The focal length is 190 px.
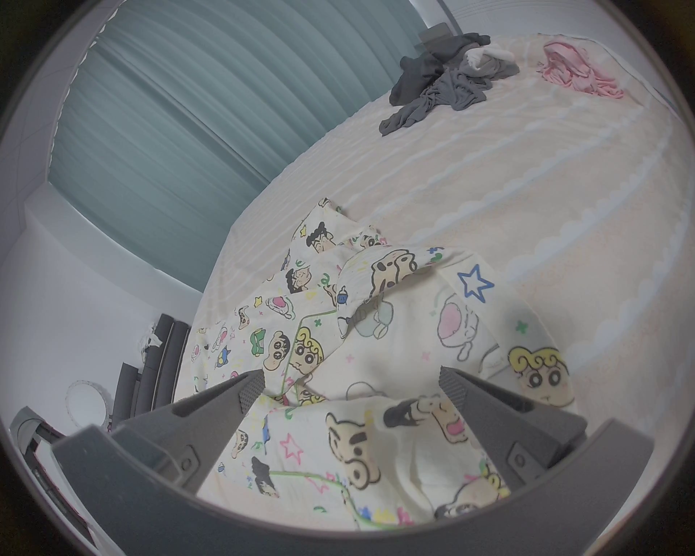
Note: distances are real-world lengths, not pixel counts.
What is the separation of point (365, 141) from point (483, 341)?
538mm

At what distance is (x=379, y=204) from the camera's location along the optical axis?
25.3 centimetres

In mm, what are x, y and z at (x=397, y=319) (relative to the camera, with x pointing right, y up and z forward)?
(42, -34, 150)

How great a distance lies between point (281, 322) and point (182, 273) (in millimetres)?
2455

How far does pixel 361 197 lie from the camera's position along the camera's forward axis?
0.29 m

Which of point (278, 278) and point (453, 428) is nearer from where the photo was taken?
point (453, 428)

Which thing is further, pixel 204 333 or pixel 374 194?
pixel 204 333

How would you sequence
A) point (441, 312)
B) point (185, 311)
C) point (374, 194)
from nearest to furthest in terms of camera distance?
point (441, 312) → point (374, 194) → point (185, 311)

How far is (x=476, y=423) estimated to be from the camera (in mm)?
53

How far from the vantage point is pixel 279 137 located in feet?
3.63

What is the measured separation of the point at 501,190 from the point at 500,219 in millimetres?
41

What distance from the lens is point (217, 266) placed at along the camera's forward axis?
0.81 meters

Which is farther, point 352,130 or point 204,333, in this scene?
point 352,130

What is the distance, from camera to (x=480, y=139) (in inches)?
7.60

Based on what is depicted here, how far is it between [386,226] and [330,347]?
0.499 ft

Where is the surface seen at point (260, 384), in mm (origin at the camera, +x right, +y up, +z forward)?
(-46, -56, 86)

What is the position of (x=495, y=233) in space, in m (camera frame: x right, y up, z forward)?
(0.129, 0.039, 0.134)

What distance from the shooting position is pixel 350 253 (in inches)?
8.27

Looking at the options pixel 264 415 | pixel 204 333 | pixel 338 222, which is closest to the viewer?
pixel 264 415

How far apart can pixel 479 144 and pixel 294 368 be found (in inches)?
14.30

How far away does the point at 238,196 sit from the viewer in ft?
4.50

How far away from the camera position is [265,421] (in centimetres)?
14.4

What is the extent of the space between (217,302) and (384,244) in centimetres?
57.2
